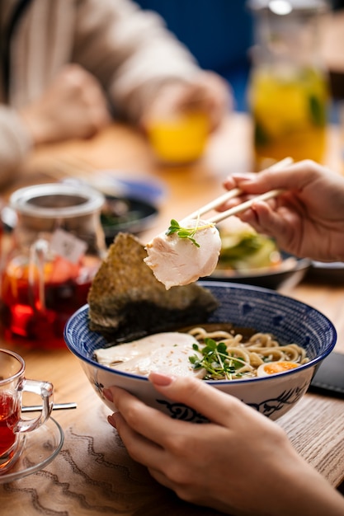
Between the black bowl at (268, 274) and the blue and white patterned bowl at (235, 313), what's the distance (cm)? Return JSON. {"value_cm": 11.2}
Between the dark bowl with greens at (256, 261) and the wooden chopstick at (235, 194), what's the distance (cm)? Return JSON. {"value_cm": 16.7}
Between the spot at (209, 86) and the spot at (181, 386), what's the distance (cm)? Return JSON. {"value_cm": 85.7}
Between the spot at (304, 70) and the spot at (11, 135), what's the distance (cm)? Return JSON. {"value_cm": 35.6}
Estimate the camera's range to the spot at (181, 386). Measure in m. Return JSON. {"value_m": 0.739}
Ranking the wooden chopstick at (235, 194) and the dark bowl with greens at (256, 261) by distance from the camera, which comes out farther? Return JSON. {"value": "dark bowl with greens"}
